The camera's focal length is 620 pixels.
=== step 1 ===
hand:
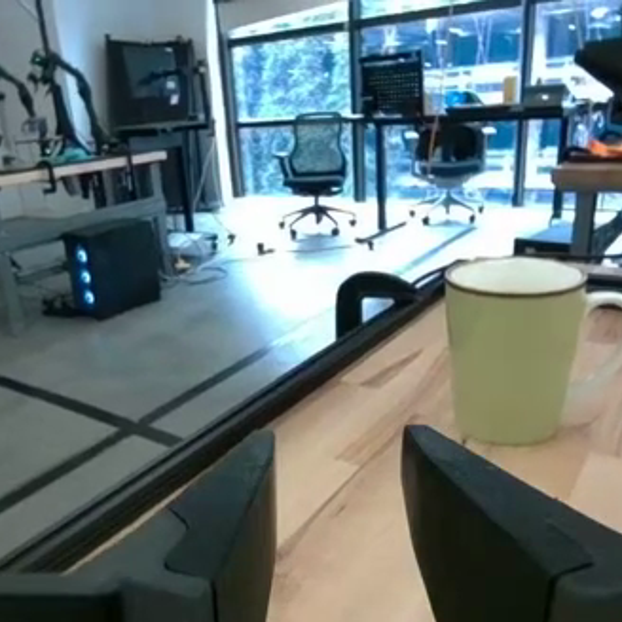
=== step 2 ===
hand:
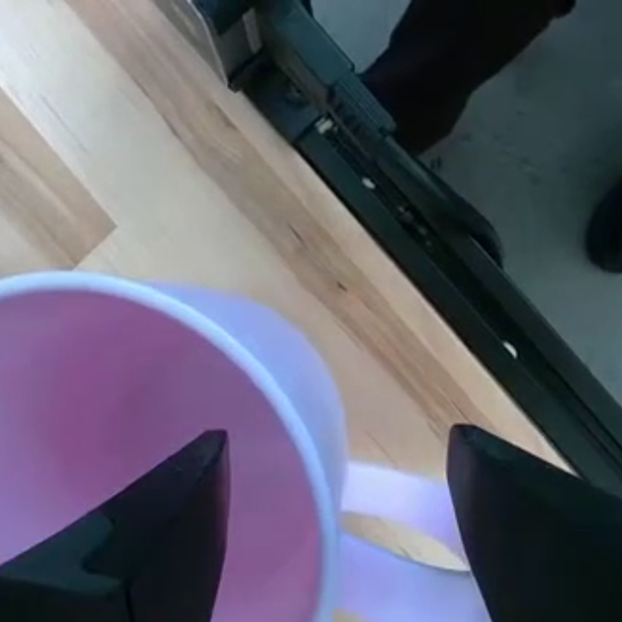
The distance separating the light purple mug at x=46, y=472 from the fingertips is 8 cm.
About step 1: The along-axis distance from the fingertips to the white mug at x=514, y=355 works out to 29 cm.
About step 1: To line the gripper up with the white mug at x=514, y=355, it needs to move 15 cm right.
